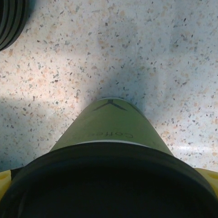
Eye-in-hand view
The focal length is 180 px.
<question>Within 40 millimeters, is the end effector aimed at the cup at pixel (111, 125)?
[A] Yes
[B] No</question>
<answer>A</answer>
